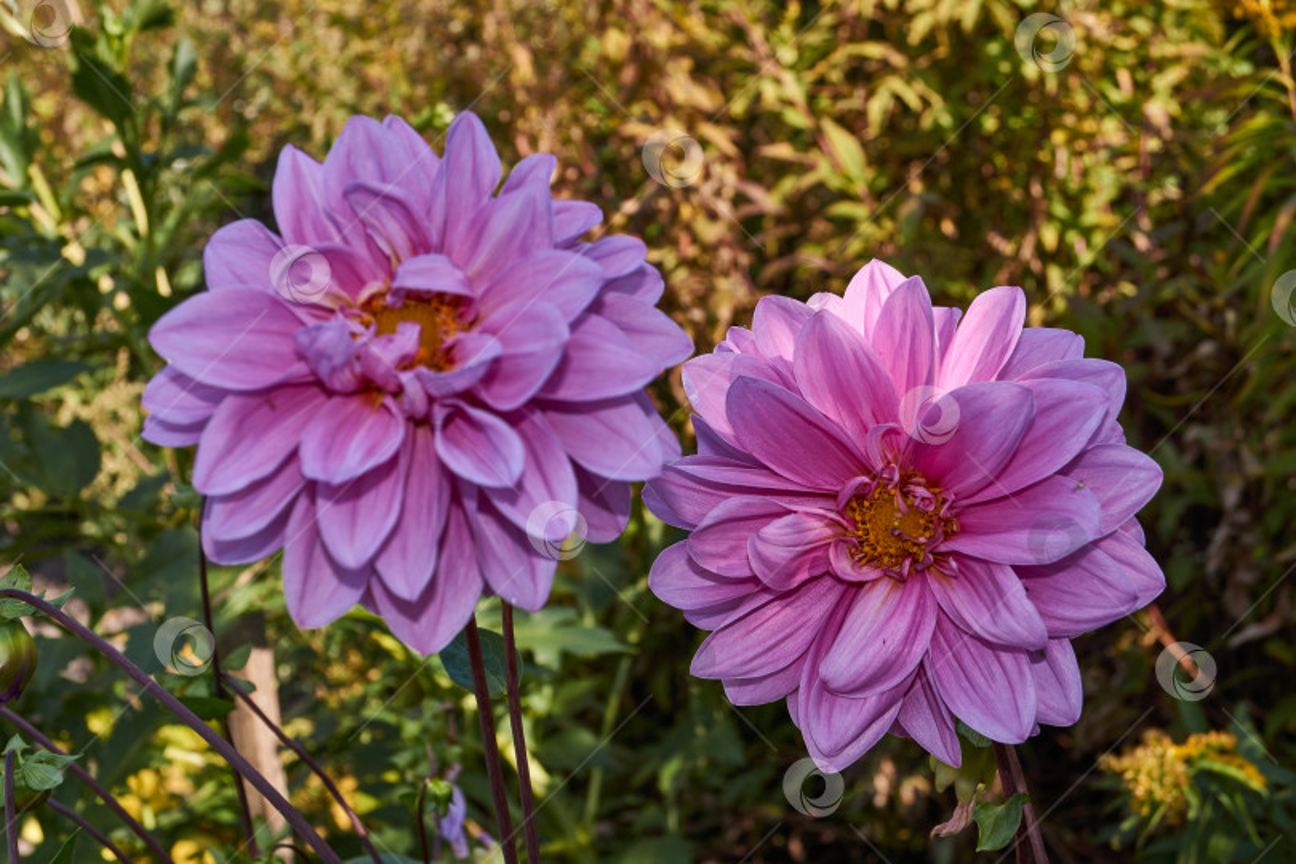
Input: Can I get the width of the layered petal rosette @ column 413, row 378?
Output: 13.1 cm
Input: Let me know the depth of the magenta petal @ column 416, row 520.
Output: 43.8 cm
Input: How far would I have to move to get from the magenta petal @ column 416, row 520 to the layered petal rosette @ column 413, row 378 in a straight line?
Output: 3.5 cm
